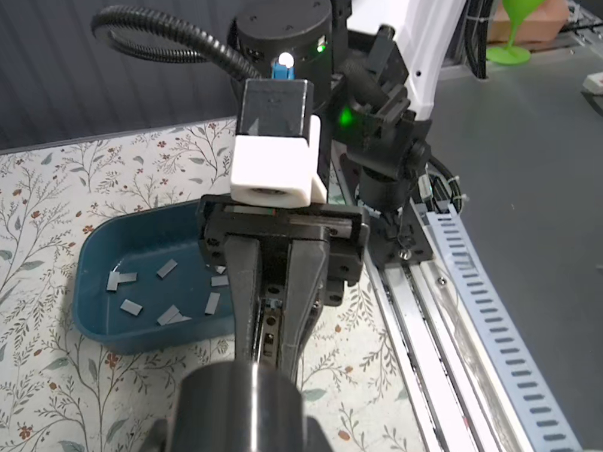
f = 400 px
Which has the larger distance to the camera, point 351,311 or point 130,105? point 130,105
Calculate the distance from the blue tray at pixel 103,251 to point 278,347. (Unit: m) ~0.361 m
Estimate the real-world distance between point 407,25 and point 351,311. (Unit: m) ~0.286 m
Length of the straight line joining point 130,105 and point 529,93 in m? ~0.704 m
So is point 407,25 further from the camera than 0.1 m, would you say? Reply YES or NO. YES
